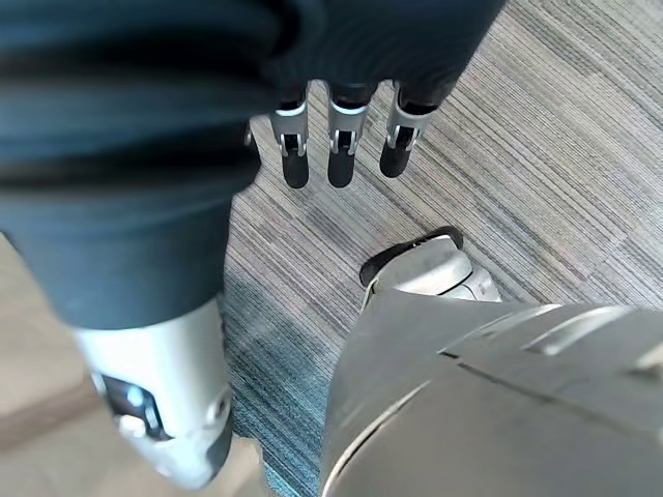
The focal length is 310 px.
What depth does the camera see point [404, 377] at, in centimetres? ~13.4 cm
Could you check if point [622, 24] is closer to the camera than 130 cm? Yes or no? yes
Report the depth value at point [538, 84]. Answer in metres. ~0.536 m
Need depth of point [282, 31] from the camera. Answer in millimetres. ~48 mm
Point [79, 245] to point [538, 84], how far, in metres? ~0.706 m
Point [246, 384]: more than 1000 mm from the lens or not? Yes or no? no
